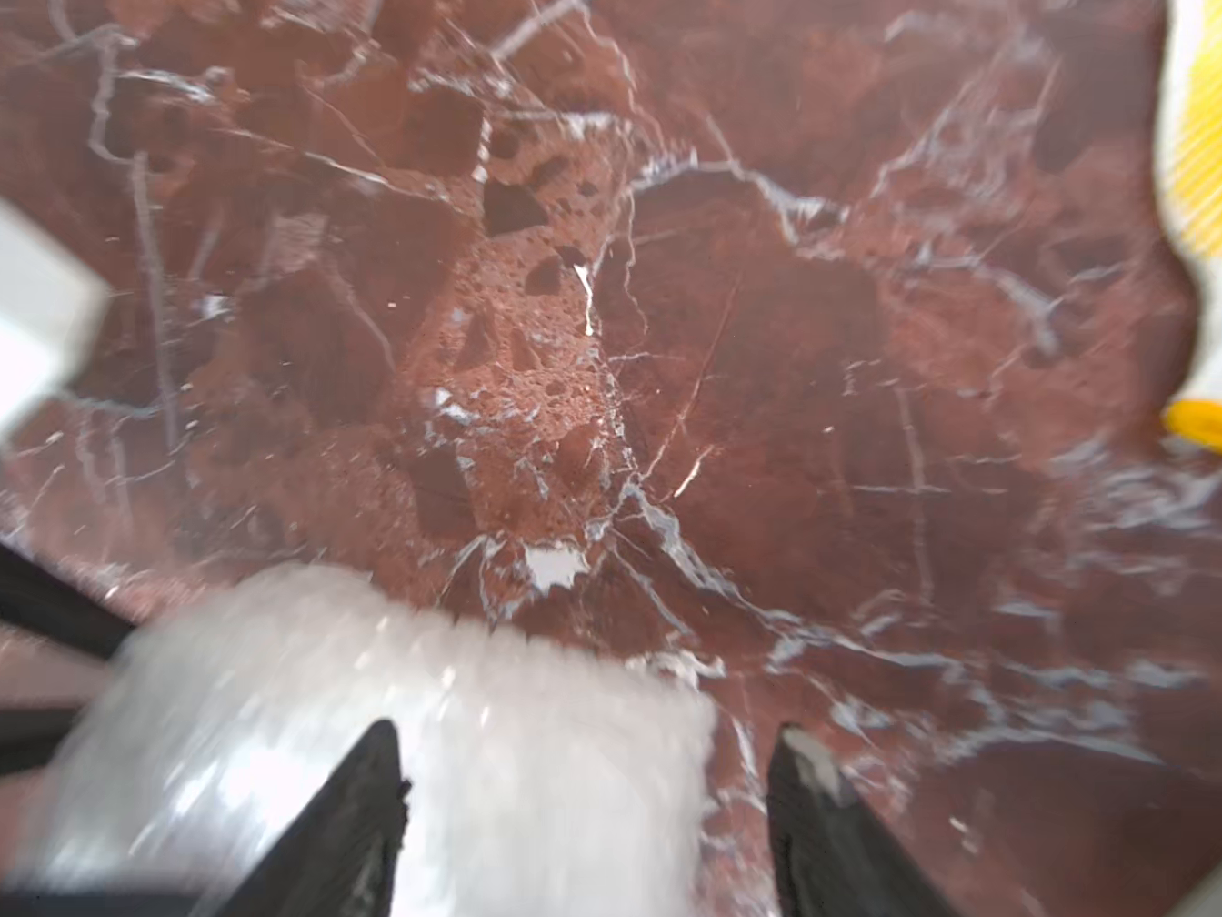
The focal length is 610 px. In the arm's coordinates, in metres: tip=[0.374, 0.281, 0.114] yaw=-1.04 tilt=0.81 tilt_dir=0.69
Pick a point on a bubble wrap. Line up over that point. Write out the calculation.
Bubble wrap: pixel (554, 751)
Where the gripper would land: (606, 719)
Offset right in the picture ≈ -0.009 m
Offset up in the picture ≈ -0.005 m
Picture right, in the arm's axes = (cos(yaw), sin(yaw)) = (cos(-1.04), sin(-1.04)) = (0.506, -0.862)
Picture up, in the arm's axes = (-sin(yaw), cos(yaw)) = (0.862, 0.506)
Move = offset right × picture right + offset up × picture up = -0.009 × (0.506, -0.862) + (-0.005) × (0.862, 0.506) = (-0.009, 0.005) m
Target = tip + move = (0.374, 0.281) + (-0.009, 0.005) = (0.365, 0.286) m
Distance to move = √((-0.009)² + 0.005²) = 0.010 m
Lined up before moving (within 0.02 m)? 0.010 < 0.02, so yes
